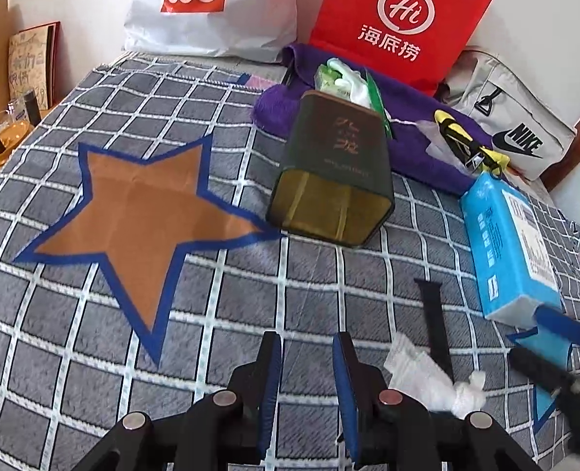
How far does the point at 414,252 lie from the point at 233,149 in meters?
0.185

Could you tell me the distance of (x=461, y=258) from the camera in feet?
0.864

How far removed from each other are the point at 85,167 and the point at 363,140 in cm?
22.8

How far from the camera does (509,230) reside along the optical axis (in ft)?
0.751

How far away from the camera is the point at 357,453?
2.36 inches

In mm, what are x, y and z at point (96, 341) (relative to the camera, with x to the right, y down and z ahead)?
(-115, 59, 142)

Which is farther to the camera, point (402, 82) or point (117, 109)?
point (402, 82)

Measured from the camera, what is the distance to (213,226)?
0.686ft

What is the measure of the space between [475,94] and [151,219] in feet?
1.739

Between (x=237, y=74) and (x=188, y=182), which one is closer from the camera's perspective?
(x=188, y=182)

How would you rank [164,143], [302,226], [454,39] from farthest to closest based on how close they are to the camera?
[454,39], [164,143], [302,226]

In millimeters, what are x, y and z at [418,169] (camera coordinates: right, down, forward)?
(137, -74, 297)

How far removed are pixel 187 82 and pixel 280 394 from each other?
0.338 meters

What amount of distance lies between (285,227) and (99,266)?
0.137m

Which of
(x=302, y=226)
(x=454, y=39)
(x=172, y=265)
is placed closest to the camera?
(x=172, y=265)

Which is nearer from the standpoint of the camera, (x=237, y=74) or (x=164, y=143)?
(x=164, y=143)

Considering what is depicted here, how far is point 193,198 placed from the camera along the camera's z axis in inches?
8.60

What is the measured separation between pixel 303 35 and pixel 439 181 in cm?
31.9

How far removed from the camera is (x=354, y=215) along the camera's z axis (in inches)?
8.03

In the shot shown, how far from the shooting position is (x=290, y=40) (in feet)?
1.254

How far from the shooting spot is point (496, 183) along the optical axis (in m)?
0.270

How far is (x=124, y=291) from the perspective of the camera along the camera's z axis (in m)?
0.164

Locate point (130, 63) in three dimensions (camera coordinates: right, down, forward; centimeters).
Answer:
(-21.1, -23.2, 30.8)
